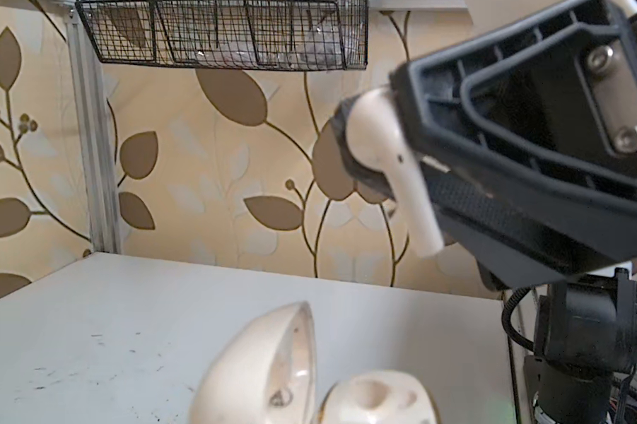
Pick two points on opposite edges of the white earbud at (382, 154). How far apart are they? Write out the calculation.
Physical size ≈ 3.2 cm
Edge pixels: (359, 98), (425, 256)
Size in the image = √((425 - 359)² + (256 - 98)²) = 171 px
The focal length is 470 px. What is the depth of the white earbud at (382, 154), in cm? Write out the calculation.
Depth = focal length · physical size / size in the image = 470 · 3.2 / 171 = 8.8 cm
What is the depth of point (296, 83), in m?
0.769
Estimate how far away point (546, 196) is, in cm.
10.3
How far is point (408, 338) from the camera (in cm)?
60.0
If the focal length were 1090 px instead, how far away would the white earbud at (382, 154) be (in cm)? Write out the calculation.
Depth = focal length · physical size / size in the image = 1090 · 3.2 / 171 = 20.4 cm
